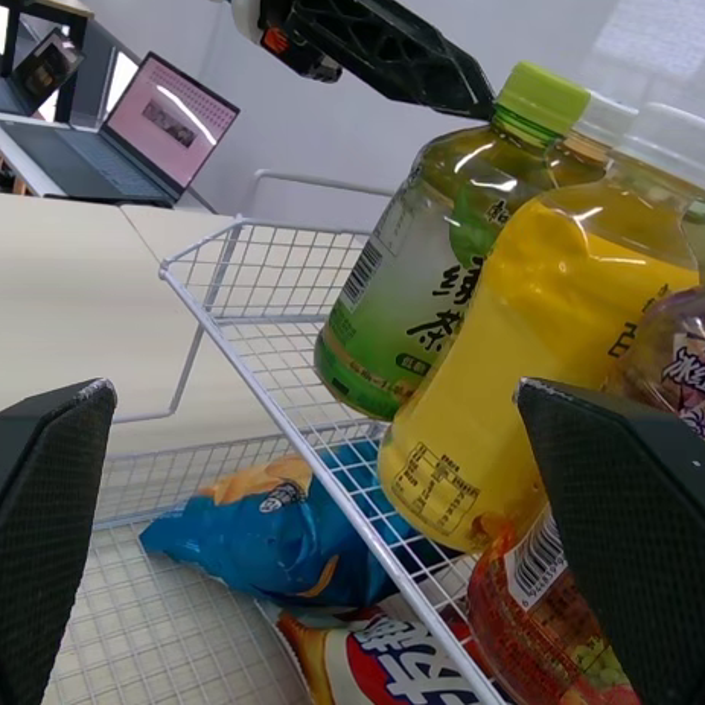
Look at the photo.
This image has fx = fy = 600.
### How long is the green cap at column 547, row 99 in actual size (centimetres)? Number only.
2.7

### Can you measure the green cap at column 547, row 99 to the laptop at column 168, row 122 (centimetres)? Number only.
109.0

